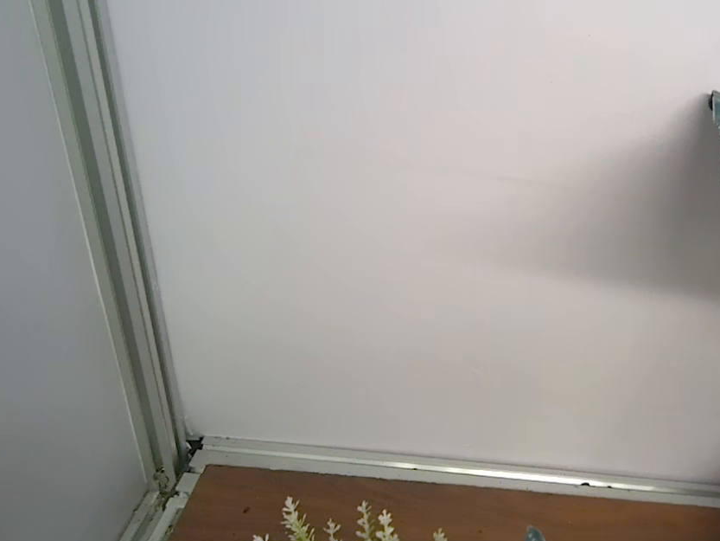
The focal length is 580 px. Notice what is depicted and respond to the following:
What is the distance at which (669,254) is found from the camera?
433 mm

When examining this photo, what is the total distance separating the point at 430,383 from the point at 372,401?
61 mm

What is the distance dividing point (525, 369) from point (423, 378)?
0.096m

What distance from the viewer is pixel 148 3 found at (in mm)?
448

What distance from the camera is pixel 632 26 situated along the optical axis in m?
0.367

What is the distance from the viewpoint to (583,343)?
1.605 ft

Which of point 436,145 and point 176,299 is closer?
point 436,145

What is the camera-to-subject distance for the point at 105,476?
546 mm

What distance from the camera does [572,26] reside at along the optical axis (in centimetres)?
37.8

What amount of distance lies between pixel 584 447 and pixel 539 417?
5.9 centimetres

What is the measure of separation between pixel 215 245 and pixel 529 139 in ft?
0.884

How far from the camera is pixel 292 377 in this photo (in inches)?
22.69

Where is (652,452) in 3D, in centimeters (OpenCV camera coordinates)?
(29.2, 17.2, 52.7)

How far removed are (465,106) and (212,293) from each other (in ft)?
0.880

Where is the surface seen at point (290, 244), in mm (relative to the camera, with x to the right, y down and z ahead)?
(-50, -18, 511)

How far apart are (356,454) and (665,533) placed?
308 millimetres

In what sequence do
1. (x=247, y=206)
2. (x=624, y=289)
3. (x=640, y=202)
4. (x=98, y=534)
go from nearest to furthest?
(x=640, y=202), (x=624, y=289), (x=247, y=206), (x=98, y=534)

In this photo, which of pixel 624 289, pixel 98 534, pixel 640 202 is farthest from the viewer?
pixel 98 534

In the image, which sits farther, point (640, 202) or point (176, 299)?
point (176, 299)

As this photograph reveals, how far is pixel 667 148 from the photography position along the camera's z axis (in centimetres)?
39.6

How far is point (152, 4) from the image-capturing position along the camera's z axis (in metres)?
0.448

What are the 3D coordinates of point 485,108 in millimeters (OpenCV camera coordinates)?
(93, -109, 419)

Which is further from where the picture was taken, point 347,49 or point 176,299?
point 176,299
